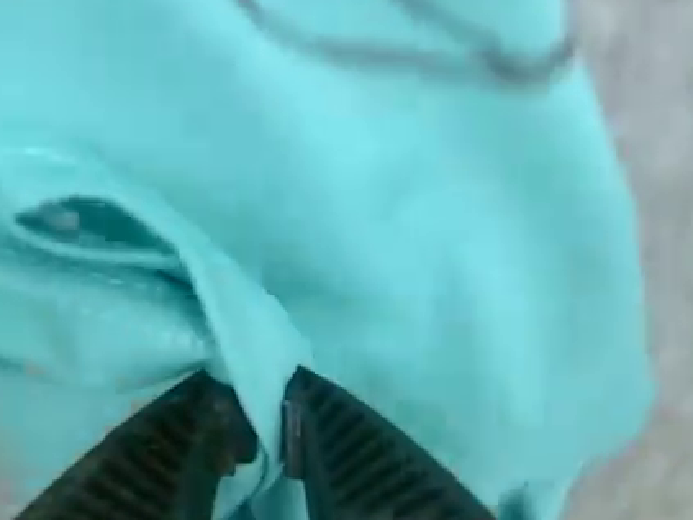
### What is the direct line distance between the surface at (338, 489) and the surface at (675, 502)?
Around 4.9 in.

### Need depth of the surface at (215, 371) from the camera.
Around 4.9 in.

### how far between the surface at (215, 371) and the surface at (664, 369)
Around 4.1 in.

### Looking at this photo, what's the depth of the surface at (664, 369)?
Around 6.7 in.

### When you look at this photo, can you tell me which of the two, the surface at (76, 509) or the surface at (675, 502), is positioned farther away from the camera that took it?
The surface at (675, 502).

